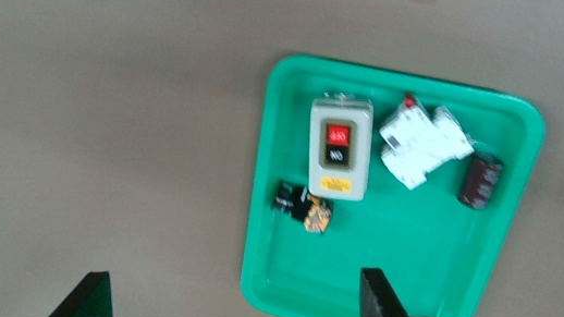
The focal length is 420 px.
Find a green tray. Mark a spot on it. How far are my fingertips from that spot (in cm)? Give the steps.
Where the fingertips would meet: pixel (238, 277), depth ≈ 16.4 cm
Green tray: pixel (437, 246), depth ≈ 47.1 cm
Forward = object depth − fingertip depth = 47.1 − 16.4 = 30.7 cm
Right of the fingertips ≈ 20.4 cm
Down from the fingertips ≈ 8.2 cm
Distance = √(forward² + right² + down²) = √(30.7² + 20.4² + 8.2²) = 37.8 cm
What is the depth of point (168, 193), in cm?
54.7
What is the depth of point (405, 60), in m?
0.415
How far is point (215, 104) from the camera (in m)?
0.487
